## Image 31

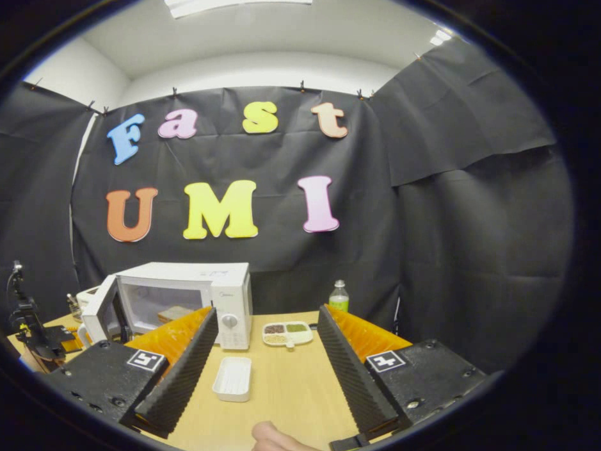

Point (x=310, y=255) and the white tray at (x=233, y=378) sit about 681 mm from each other.
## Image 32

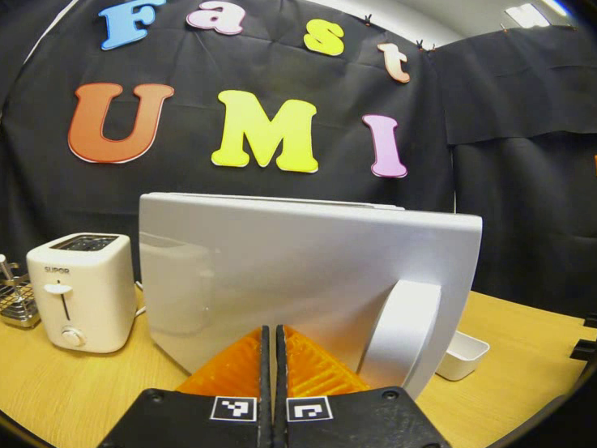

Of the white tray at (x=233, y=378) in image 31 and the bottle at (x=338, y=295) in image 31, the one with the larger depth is the bottle.
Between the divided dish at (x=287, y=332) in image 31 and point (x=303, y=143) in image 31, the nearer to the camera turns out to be the divided dish at (x=287, y=332) in image 31.
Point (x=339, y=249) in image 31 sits 943 mm from the camera.
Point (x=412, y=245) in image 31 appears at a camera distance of 876 mm.
